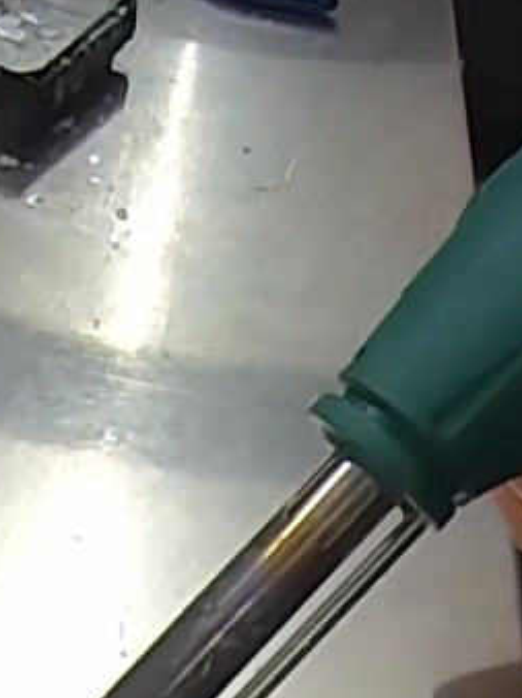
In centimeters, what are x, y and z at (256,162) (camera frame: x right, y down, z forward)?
(-0.2, -6.6, 40.9)

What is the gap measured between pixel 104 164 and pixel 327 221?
0.079 meters

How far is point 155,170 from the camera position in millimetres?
399

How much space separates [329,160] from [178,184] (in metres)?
0.057

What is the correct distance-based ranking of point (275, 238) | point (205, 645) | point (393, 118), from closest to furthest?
point (205, 645)
point (275, 238)
point (393, 118)

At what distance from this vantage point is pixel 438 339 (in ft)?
0.565

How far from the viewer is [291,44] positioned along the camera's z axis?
0.478 m

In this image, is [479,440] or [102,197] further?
[102,197]

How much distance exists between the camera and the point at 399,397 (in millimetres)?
169

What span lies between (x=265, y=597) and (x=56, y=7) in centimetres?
33.8

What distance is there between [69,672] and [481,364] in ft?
0.418

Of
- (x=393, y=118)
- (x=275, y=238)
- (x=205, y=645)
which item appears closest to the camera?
(x=205, y=645)

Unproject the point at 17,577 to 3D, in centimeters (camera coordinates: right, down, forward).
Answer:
(-5.6, 5.3, 26.5)

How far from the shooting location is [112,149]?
0.403m

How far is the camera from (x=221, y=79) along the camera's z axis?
0.446 metres

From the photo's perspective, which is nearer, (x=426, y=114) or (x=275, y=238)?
(x=275, y=238)

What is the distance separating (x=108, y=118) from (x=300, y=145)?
0.072 m

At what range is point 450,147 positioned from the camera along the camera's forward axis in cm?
43.3

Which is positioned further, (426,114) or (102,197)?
(426,114)

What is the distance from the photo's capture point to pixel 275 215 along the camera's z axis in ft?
1.266

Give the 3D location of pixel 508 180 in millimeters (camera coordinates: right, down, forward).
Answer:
(38, -26, 182)

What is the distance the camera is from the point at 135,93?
0.435 m

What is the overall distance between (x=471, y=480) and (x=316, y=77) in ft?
1.010
